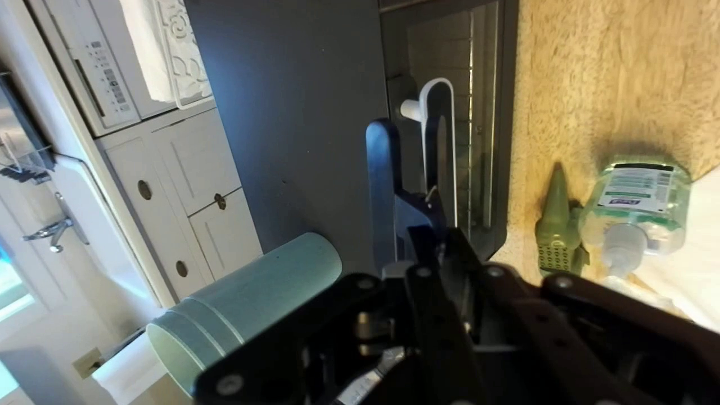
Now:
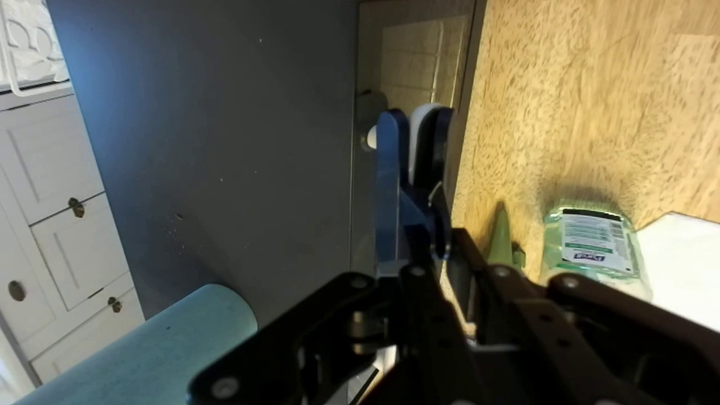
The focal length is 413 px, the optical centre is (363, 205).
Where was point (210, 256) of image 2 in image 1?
[307, 211]
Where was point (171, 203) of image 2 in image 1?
[279, 172]
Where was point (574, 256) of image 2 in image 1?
[609, 202]
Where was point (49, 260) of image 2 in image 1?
[202, 244]
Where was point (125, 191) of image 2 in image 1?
[249, 167]
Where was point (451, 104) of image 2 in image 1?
[494, 79]
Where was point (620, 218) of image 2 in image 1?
[673, 168]
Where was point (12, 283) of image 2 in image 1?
[178, 263]
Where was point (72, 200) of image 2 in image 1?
[217, 195]
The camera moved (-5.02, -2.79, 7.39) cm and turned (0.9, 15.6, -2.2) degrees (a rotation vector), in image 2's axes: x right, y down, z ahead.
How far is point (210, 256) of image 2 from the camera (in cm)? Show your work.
Match in image 1: (307, 211)
Lens distortion: small
Corrected for the turn = (307, 211) rotated by (-0.9, -15.6, 2.2) degrees = (185, 214)
Parallax in y = 214 - 256 = -42 px
Pixels from centre = 214 - 205 = 9 px
Depth = (focal length · move down - pixels from centre · move ahead) / parallax = (413 · (-2.79) - 9 · 7.39) / (-42) = (-1152.27 - 66.51) / (-42) = -1218.78 / (-42) = 29.0 cm
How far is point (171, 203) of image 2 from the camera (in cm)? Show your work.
Match in image 1: (279, 172)
Lens distortion: small
Corrected for the turn = (279, 172) rotated by (-0.9, -15.6, 2.2) degrees = (153, 170)
Parallax in y = 170 - 203 = -33 px
Pixels from centre = 170 - 205 = -35 px
Depth = (focal length · move down - pixels from centre · move ahead) / parallax = (413 · (-2.79) - (-35) · 7.39) / (-33) = (-1152.27 - (-258.65)) / (-33) = -893.62 / (-33) = 27.1 cm
